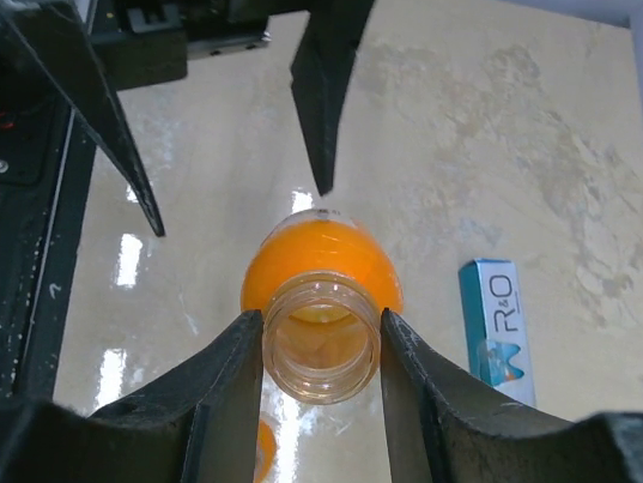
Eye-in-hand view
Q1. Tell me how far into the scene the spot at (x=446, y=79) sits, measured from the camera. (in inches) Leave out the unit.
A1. 24.2

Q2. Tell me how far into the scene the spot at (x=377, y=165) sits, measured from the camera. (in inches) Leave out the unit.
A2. 22.0

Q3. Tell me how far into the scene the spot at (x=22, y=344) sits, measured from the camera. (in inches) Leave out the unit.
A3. 17.1

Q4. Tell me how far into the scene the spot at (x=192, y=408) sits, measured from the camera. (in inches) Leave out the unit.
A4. 2.9

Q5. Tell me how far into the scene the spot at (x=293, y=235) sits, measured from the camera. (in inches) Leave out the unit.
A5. 7.1

